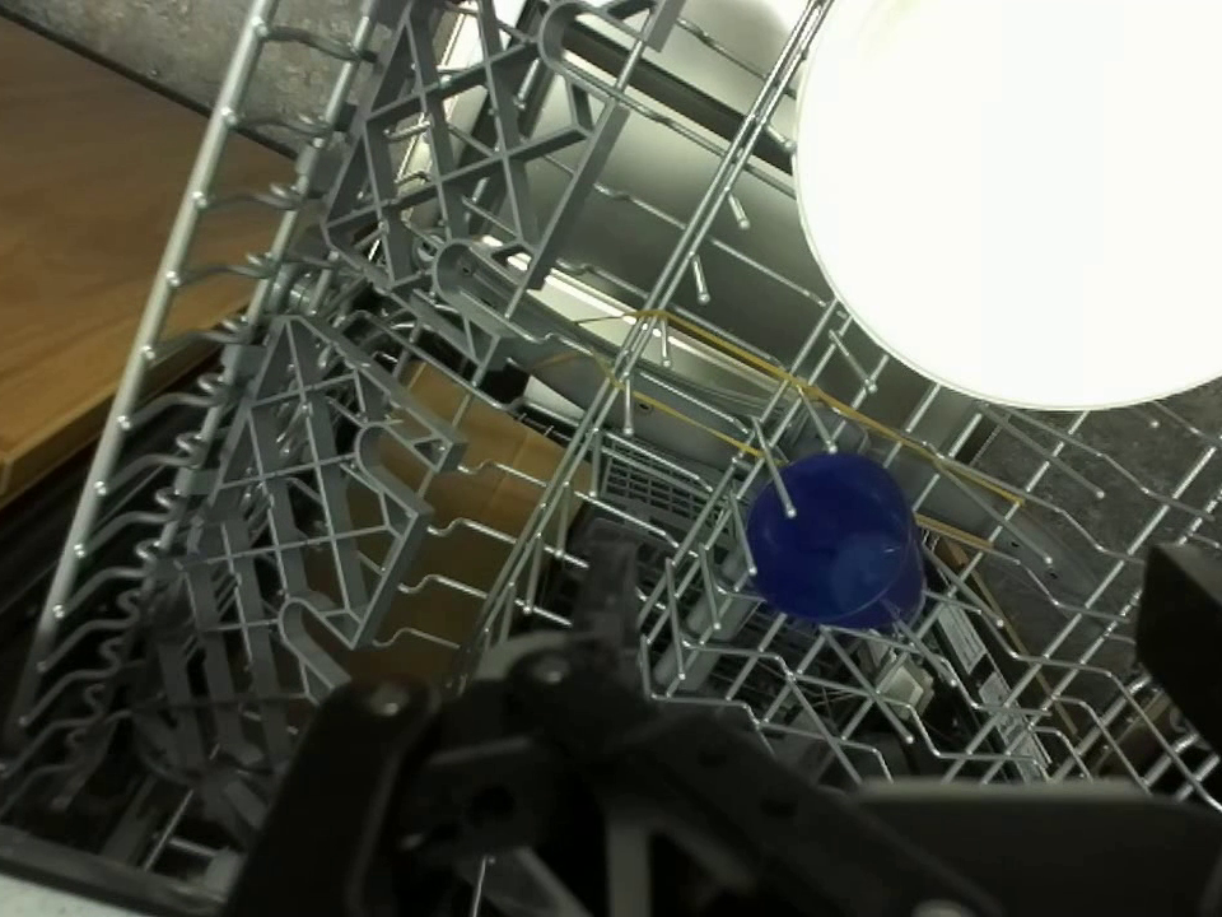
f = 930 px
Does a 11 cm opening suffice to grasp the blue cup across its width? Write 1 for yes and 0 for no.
1

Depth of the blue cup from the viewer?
41 cm

